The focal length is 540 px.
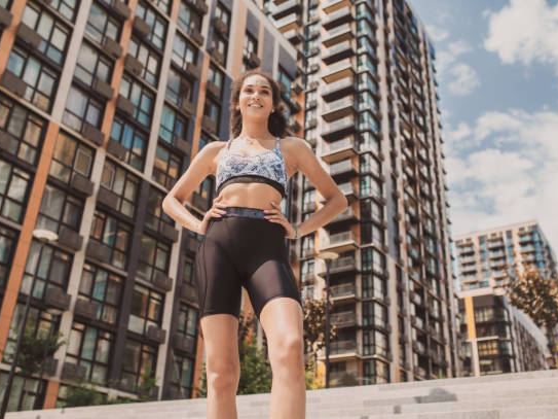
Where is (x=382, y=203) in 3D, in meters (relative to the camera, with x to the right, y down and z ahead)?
(10.44, -0.62, 54.16)

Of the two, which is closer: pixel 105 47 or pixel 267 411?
pixel 267 411

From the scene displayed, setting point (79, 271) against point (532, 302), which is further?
point (532, 302)

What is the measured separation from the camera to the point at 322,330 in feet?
104

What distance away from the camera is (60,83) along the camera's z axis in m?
26.4

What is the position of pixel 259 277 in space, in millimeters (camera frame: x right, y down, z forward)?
(-96, 335, 2677)

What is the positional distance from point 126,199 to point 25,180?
5.86m

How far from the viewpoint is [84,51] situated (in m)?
28.5

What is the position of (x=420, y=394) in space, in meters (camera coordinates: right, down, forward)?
(2.27, 2.96, 8.62)

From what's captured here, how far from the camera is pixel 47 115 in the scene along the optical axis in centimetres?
2548

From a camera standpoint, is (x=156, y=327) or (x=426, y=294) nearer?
(x=156, y=327)

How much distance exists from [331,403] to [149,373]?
16983 mm

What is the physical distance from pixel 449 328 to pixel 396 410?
5956cm

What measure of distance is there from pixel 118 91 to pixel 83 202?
23.5 feet

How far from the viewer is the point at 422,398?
27.2 ft

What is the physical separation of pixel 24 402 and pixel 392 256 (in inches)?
1506

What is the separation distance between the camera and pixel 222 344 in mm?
2712

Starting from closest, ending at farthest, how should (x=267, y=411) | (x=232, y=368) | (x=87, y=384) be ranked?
(x=232, y=368) → (x=267, y=411) → (x=87, y=384)

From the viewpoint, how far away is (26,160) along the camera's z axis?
24158 millimetres

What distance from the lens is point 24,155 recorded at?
950 inches

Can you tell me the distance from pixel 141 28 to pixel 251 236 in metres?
31.7

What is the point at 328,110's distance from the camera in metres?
57.9

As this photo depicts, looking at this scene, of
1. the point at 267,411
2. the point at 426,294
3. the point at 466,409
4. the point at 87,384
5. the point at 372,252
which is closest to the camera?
the point at 466,409
